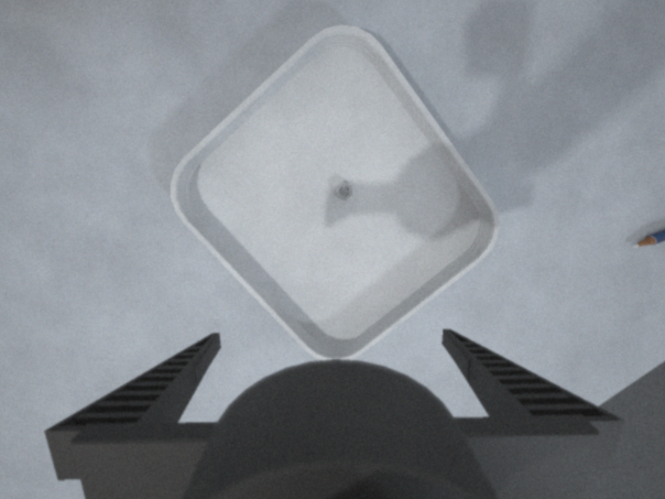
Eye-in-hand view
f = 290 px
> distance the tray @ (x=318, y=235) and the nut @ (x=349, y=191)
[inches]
Somewhere around 1.8 inches.
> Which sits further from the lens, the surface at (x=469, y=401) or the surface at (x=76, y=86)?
The surface at (x=469, y=401) is the more distant one.
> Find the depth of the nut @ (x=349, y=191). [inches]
Approximately 9.3 inches.
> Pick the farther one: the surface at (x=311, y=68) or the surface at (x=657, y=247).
The surface at (x=657, y=247).
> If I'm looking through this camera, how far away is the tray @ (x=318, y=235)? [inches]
Approximately 9.8 inches.
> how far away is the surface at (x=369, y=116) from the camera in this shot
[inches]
Around 9.1 inches.
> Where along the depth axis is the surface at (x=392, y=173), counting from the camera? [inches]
It's about 9.5 inches away.
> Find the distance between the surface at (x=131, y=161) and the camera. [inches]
9.2 inches, roughly.
